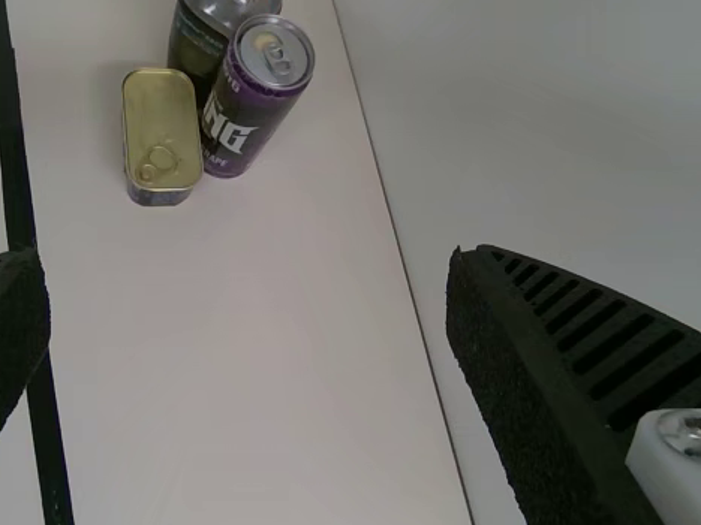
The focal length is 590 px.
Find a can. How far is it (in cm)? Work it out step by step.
Pixel: (270, 56)
Edge pixels: (216, 81), (286, 115)
Apparent span = √((286 − 216)² + (115 − 81)²) = 78 px
Actual span ≈ 5.1 cm
Depth = focal length × actual span / apparent span = 590 × 5.1 / 78 = 38.6 cm
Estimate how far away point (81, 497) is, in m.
0.40
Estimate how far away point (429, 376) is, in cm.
50.9
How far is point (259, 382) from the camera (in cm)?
46.0
